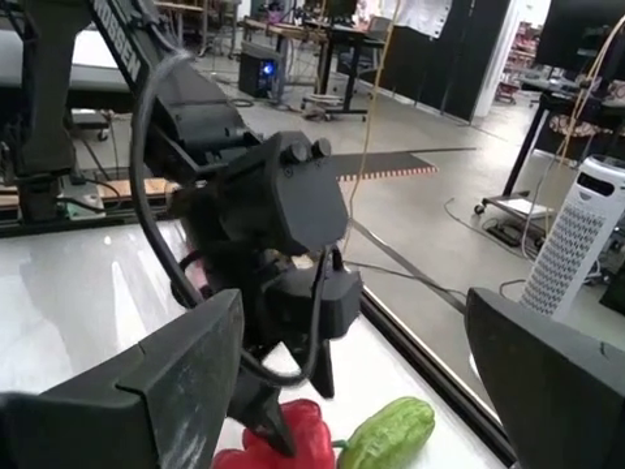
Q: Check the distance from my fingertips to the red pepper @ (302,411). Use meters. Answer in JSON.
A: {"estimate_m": 0.294}
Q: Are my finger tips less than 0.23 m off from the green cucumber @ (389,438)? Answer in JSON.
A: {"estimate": false}
